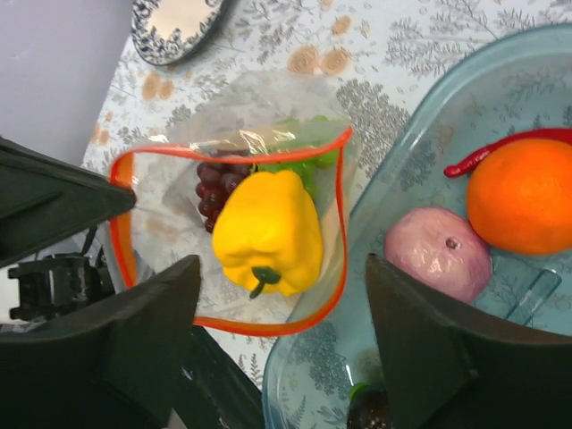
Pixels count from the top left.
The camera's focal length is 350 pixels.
**Question:** In the real world, how wide is the yellow pepper, in cm? No need to be exact. Just the number.
**Answer:** 8

**Question:** how far away is the orange from the camera in this shot
[cm] No need to be exact. Just the number.
**Answer:** 21

